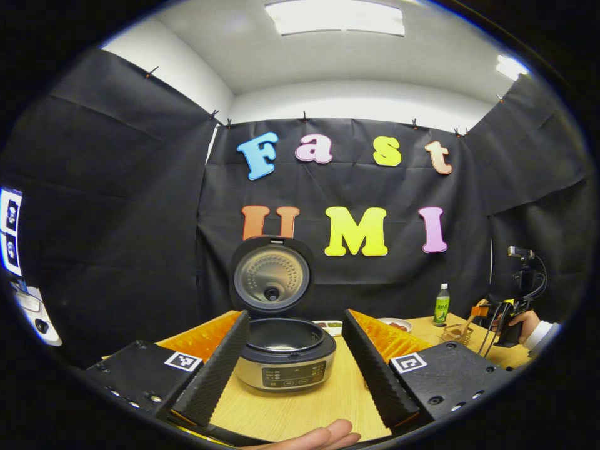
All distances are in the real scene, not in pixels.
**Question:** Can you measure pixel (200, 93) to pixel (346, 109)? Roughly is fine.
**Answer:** Around 138 centimeters.

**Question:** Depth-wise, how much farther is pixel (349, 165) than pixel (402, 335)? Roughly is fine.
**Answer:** Around 101 centimeters.

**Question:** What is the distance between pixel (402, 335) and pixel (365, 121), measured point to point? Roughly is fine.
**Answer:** Around 142 centimeters.

